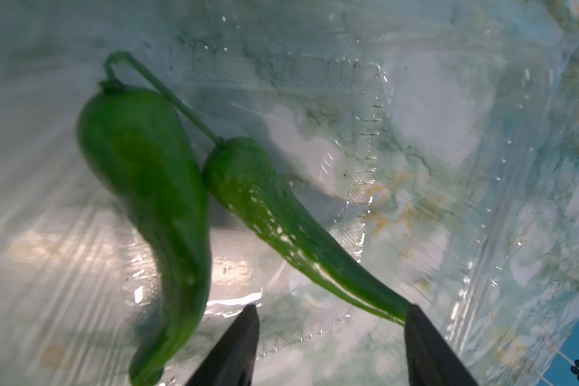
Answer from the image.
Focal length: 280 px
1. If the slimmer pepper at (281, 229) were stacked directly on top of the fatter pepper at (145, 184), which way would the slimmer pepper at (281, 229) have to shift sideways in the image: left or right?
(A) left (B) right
A
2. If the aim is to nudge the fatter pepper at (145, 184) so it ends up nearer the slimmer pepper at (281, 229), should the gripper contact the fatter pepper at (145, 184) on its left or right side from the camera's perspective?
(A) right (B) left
B
